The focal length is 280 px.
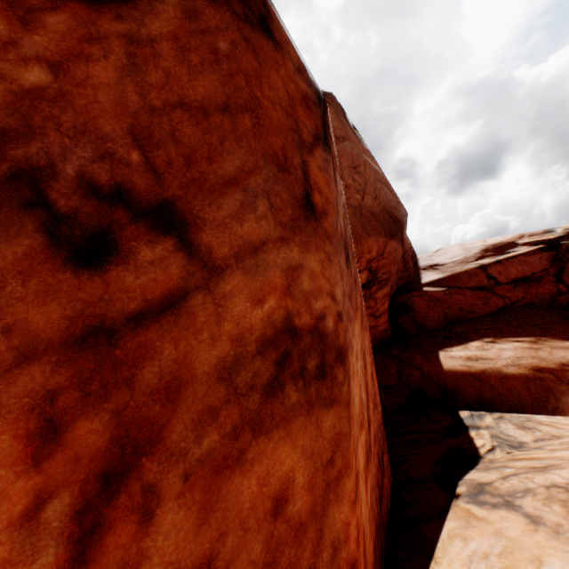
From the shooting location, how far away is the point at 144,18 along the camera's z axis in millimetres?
1481

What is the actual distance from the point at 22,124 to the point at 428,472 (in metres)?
6.89

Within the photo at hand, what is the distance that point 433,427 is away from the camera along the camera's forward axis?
279 inches

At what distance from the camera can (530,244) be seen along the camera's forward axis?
42.3ft

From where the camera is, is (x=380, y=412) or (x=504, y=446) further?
(x=504, y=446)

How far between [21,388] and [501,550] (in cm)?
469

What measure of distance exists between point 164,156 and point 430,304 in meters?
12.6

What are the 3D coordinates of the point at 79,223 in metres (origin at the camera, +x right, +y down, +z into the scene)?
(-0.88, -0.26, 1.22)

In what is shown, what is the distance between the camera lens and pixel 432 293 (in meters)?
12.1

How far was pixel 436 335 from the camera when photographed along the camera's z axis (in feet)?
36.0

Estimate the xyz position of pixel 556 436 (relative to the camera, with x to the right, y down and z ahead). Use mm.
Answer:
(5799, 3226, 6055)

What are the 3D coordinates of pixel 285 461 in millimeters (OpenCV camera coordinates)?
(7, 962, 1543)

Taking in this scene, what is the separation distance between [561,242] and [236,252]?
52.8ft

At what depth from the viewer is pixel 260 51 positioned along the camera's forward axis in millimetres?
1938

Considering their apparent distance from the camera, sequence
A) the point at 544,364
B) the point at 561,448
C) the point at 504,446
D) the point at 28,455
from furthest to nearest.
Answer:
the point at 544,364 > the point at 504,446 > the point at 561,448 > the point at 28,455

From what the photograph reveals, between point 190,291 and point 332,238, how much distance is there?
1340mm

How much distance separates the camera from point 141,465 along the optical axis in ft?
4.00

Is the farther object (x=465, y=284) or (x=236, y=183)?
(x=465, y=284)

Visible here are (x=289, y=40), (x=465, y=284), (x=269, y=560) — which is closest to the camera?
(x=269, y=560)

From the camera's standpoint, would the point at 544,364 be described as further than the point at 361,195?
No

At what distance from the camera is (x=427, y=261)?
49.9ft

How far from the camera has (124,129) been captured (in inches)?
53.7

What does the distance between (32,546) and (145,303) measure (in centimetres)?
94
